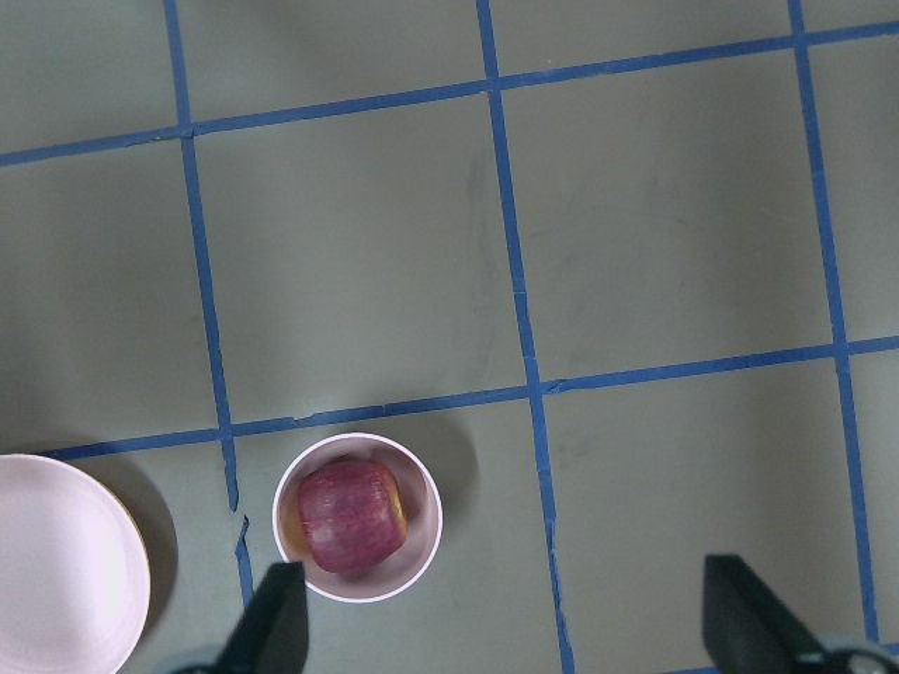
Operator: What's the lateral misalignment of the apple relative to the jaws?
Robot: 8.8 centimeters to the left
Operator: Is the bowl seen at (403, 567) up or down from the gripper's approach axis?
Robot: down
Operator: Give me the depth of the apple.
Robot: approximately 47.5 centimeters
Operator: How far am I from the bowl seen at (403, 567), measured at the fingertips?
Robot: approximately 35.4 centimeters
